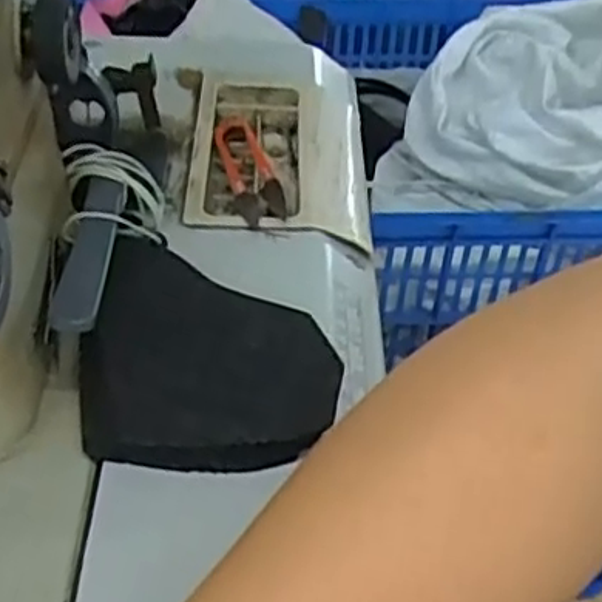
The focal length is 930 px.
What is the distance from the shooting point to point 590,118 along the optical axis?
0.768 m

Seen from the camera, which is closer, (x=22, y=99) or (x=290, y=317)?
(x=22, y=99)

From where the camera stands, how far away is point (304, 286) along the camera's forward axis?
444mm

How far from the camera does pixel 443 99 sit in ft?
2.638

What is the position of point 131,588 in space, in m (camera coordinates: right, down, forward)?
(-0.063, 0.108, 0.351)

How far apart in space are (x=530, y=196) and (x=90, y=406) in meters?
0.516

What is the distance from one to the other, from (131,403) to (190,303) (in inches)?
2.37

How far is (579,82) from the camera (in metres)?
0.851

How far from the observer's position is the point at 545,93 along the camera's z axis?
0.781 metres

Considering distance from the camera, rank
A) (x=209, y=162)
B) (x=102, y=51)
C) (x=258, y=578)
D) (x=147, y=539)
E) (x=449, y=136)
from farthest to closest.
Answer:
(x=449, y=136) > (x=102, y=51) > (x=209, y=162) > (x=147, y=539) > (x=258, y=578)

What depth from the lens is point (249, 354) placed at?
0.388m

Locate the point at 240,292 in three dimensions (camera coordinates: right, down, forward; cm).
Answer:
(-2.8, -0.4, 42.1)

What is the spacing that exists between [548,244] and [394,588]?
0.560 metres

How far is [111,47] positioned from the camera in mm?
599

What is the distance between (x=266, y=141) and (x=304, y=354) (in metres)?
0.204

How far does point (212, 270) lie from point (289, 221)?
0.066 meters

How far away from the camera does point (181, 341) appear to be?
1.291ft

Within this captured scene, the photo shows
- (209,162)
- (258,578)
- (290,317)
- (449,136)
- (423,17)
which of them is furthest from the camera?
(423,17)

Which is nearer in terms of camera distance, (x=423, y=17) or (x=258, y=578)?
(x=258, y=578)

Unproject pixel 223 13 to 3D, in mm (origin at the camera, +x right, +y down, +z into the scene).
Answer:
(-65, -240, 760)

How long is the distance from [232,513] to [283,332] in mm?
79

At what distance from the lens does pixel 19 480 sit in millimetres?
363
